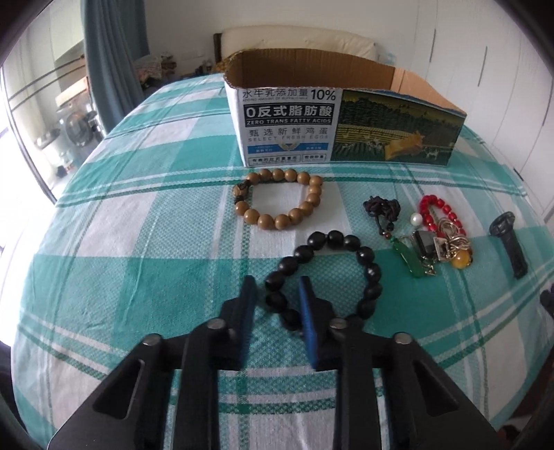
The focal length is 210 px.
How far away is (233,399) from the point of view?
8.5 centimetres

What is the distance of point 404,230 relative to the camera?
0.152m

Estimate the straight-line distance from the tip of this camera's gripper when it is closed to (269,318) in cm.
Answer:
2.2

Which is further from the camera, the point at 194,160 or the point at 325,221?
the point at 194,160

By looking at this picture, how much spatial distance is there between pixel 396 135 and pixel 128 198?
0.921ft

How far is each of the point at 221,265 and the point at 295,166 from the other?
0.119m

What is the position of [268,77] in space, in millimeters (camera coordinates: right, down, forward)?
(-10, -243, 280)

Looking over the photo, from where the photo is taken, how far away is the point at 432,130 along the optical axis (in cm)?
17.1

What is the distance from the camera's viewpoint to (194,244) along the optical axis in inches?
5.73

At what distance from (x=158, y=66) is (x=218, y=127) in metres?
2.114

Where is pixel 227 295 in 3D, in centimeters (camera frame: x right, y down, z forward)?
(-2.9, 4.0, 12.3)

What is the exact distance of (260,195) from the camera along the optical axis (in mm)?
176

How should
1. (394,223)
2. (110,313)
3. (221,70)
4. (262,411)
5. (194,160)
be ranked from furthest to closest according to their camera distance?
(221,70) > (194,160) > (394,223) > (110,313) > (262,411)

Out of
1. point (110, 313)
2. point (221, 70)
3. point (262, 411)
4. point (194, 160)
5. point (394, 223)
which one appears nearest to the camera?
point (262, 411)

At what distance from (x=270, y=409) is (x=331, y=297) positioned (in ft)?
0.246

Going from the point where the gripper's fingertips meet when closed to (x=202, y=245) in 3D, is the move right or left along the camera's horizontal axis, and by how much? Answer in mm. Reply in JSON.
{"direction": "left", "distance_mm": 51}

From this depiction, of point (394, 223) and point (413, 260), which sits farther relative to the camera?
point (394, 223)

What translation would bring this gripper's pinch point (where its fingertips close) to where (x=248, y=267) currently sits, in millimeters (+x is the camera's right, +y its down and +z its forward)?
(-17, -10, 4)

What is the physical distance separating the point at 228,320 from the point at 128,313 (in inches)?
3.36

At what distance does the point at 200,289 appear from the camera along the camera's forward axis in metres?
0.125

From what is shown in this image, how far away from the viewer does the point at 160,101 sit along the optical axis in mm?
381

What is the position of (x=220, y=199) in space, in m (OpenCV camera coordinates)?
(-0.046, -0.025, 0.173)

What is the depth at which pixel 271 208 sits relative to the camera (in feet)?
0.546

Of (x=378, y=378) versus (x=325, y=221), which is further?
(x=325, y=221)

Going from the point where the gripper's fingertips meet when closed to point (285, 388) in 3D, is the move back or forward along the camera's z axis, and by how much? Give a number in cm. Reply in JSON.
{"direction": "back", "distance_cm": 4.1}

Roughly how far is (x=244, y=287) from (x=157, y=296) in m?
0.064

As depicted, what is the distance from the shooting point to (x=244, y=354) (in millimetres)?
71
